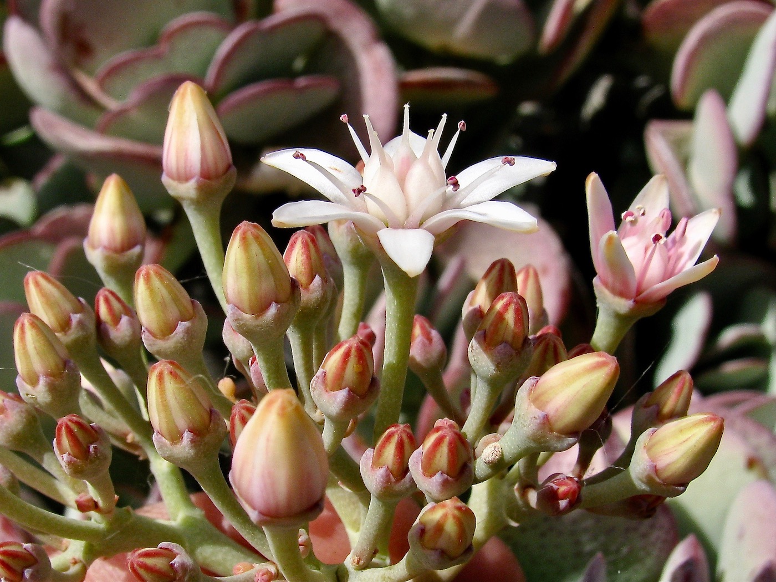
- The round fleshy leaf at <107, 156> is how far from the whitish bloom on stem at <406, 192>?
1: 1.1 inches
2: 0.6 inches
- 1
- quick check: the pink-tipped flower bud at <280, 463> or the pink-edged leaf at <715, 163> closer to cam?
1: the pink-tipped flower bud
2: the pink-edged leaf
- 1
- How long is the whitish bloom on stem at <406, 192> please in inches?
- 0.5 inches
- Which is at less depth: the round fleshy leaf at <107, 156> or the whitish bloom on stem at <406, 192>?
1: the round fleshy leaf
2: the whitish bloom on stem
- 2
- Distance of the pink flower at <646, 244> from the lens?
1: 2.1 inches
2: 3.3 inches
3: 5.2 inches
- 1
